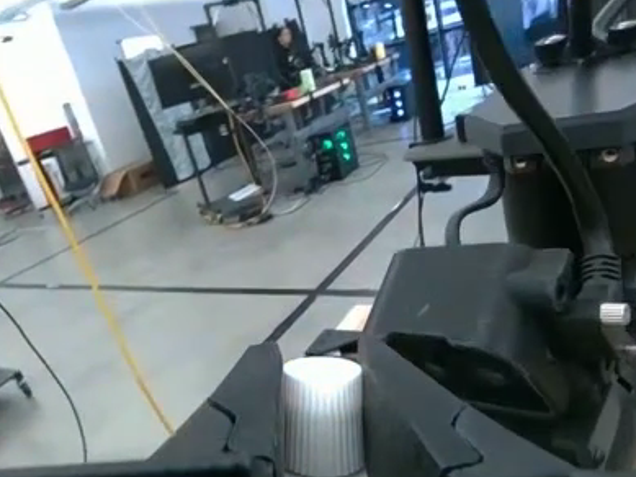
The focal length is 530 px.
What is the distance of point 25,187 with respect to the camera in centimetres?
607.8

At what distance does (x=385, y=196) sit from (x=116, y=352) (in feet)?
8.058

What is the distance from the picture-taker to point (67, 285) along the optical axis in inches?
167.89

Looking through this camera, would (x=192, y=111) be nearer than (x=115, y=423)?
No

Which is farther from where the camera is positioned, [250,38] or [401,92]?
[401,92]

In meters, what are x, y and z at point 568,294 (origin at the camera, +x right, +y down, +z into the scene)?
(0.061, 0.014, 0.135)

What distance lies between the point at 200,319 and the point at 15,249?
383.2cm

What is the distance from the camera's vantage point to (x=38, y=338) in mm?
3299

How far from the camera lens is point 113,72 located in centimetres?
639.7

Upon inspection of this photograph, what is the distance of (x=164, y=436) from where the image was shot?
2.051 m

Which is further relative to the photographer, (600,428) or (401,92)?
(401,92)

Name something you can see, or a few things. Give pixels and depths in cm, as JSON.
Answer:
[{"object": "white cap", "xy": [321, 440], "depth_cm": 8.9}]

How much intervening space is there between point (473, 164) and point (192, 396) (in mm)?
1774

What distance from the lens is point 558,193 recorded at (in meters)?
0.179

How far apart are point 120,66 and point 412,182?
140.52 inches

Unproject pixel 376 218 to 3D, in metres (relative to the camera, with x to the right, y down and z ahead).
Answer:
(0.423, -0.147, 3.990)

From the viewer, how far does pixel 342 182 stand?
16.989ft

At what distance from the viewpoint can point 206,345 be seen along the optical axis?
2.756 m
